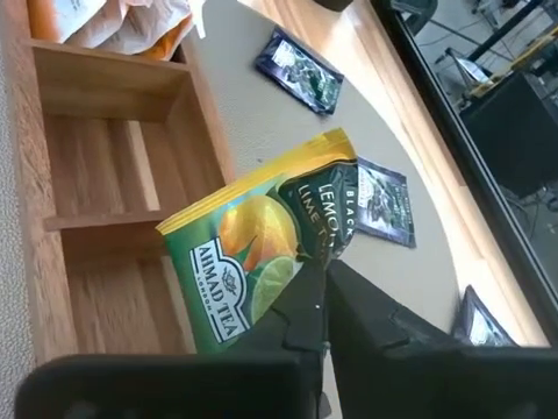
- depth difference (the point at <495, 65> farther than the point at <549, 338>): 271.7 centimeters.
- the point at <184, 84> depth from viewpoint: 18.5 centimeters.
- depth at the point at <99, 272>: 15.6 centimeters.
